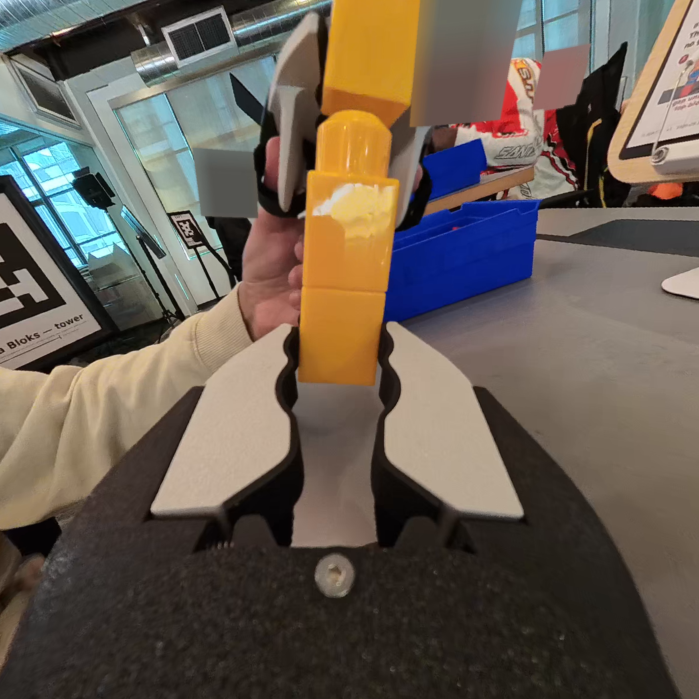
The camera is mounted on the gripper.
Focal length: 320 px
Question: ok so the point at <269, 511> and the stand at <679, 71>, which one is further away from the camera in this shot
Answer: The farther one is the stand at <679, 71>.

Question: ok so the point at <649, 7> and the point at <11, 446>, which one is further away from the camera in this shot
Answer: The farther one is the point at <649, 7>.

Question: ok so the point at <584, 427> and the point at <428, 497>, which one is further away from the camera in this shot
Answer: The farther one is the point at <584, 427>.

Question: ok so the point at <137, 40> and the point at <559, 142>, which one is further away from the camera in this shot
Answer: The farther one is the point at <137, 40>.

